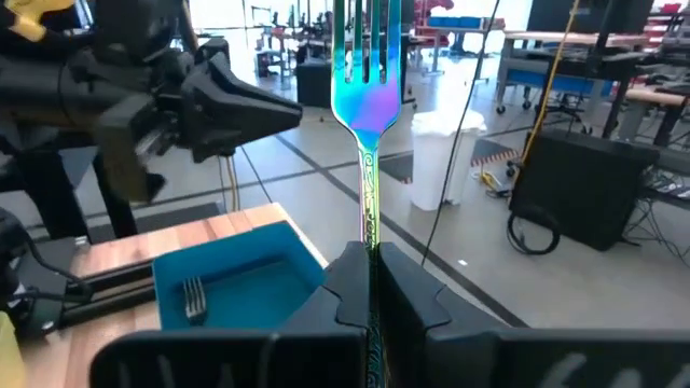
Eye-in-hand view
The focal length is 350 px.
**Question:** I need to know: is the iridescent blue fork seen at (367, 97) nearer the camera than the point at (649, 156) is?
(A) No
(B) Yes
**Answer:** B

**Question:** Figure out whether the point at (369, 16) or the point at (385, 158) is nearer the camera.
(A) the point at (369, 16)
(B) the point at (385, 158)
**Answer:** A

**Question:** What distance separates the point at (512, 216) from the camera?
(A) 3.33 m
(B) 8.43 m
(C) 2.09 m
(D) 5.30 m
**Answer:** C

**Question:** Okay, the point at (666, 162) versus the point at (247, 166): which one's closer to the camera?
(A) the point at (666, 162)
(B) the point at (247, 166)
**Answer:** A

